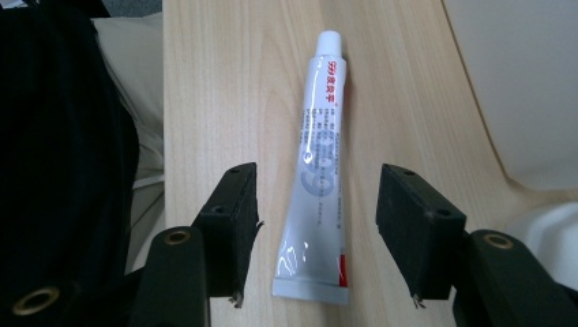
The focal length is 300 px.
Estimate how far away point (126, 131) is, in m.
0.268
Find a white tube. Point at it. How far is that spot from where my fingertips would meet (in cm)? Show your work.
Where the fingertips would meet: at (312, 180), depth ≈ 11.2 cm
White tube: at (319, 170), depth ≈ 13.9 cm
Ahead = object depth - fingertip depth = 13.9 - 11.2 = 2.7 cm
Right of the fingertips ≈ 0.6 cm
Down from the fingertips ≈ -0.3 cm
Distance = √(ahead² + right² + down²) = √(2.7² + 0.6² + (-0.3)²) = 2.8 cm
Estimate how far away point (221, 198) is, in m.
0.079
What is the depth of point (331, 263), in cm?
13.3
